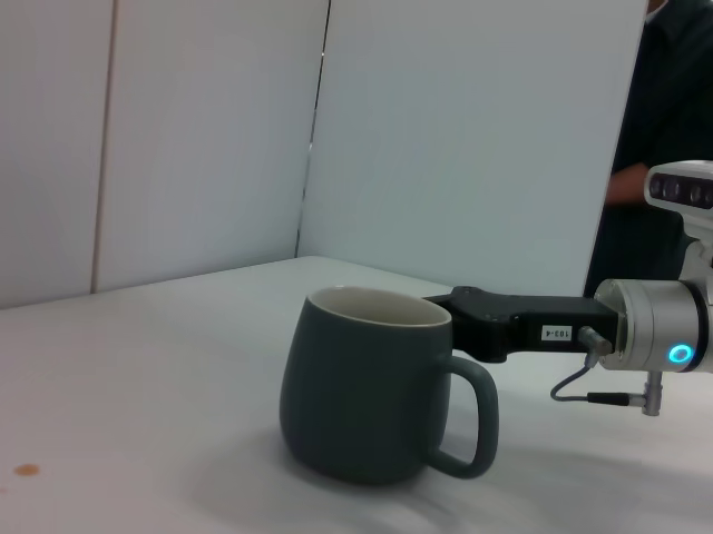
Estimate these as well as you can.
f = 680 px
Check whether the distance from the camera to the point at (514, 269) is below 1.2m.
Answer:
yep
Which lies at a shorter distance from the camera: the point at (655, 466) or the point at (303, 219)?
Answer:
the point at (655, 466)
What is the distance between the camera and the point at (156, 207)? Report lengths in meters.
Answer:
0.660m
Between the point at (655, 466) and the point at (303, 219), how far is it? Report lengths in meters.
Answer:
0.614m
